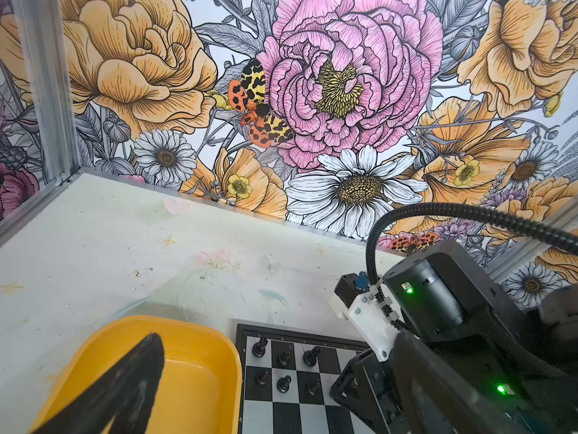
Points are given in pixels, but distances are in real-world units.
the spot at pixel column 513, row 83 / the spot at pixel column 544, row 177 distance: 28cm.
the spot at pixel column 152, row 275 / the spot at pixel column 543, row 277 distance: 100cm.
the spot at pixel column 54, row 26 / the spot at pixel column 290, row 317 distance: 59cm.
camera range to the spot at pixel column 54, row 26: 37cm.
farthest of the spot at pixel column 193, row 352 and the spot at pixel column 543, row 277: The spot at pixel column 543, row 277.
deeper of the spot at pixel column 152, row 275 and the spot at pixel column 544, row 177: The spot at pixel column 544, row 177.
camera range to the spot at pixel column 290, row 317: 42cm.
